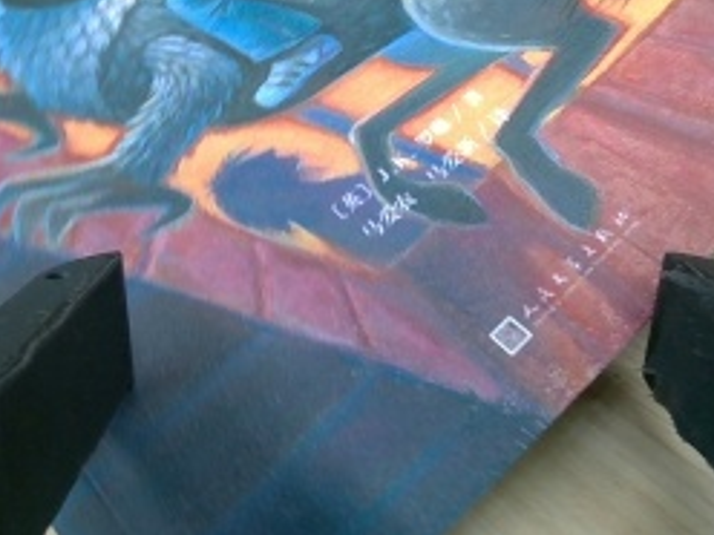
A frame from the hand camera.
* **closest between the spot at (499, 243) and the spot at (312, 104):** the spot at (499, 243)
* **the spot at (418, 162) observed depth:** 111mm
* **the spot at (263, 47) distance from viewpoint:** 142mm
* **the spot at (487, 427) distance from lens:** 88mm
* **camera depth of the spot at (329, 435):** 90mm
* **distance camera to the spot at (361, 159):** 114mm
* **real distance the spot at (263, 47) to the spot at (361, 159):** 47mm
